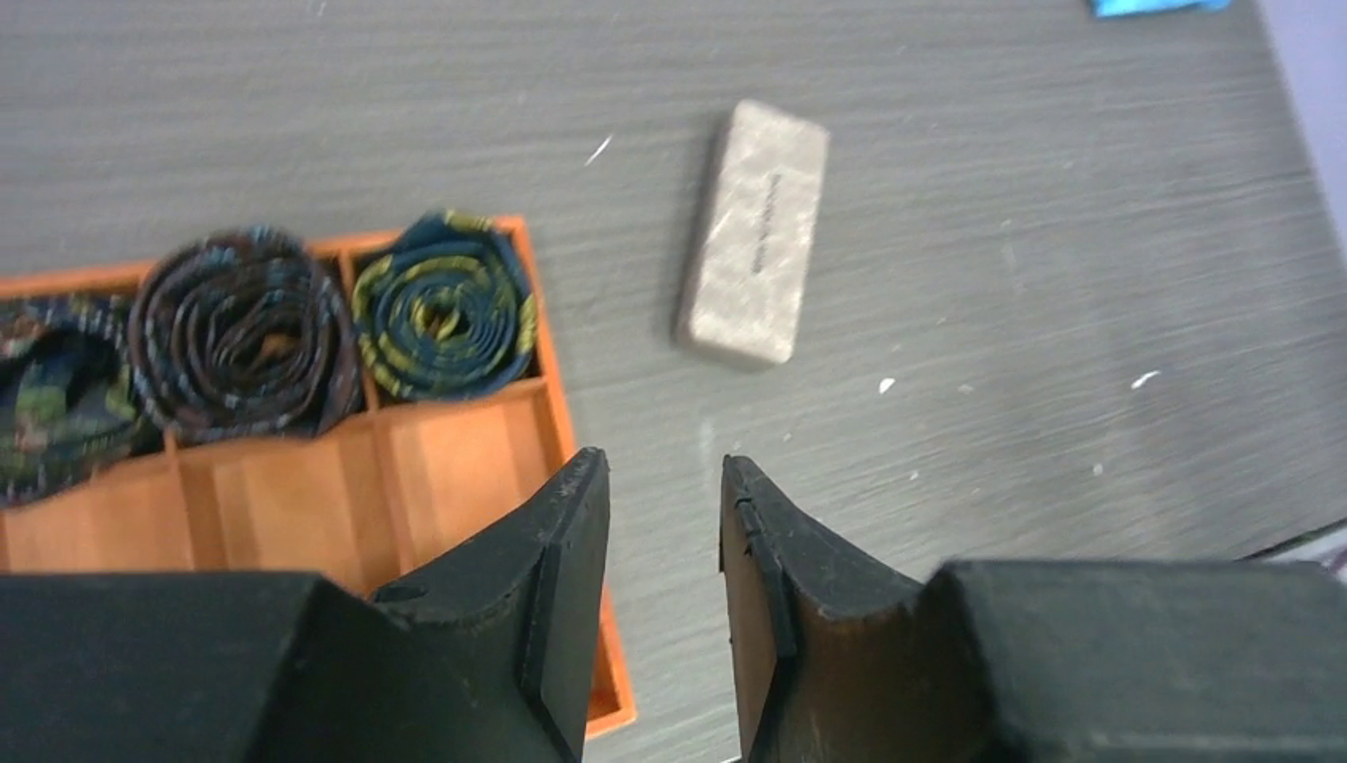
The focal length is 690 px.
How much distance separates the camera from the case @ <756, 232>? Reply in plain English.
From where the picture was taken, the case @ <756, 232> is about 413 mm away.
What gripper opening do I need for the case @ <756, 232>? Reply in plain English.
To fit around the case @ <756, 232>, the fingers should spread 69 mm.
